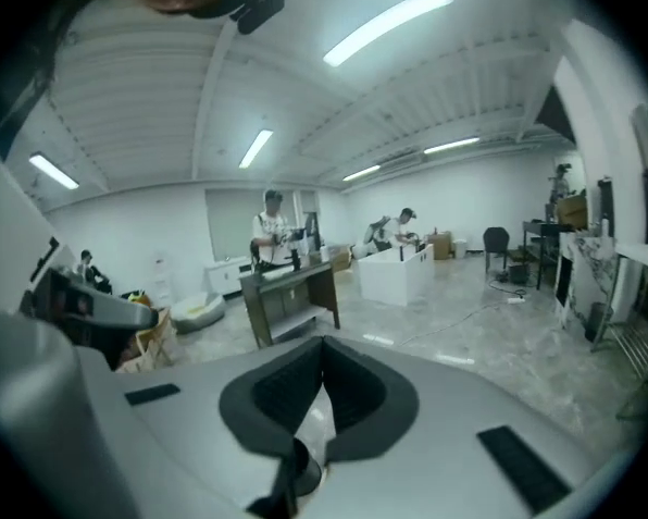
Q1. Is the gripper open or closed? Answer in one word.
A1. Open

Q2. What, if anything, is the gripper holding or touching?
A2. Nothing

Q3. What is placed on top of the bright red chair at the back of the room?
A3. The chair at the back of the room is dark, not bright red, and nothing obvious is on it.

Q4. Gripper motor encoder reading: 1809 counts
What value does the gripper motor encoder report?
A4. 1809 counts

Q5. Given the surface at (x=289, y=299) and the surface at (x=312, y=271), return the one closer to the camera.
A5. Looks like the surface at (x=312, y=271).

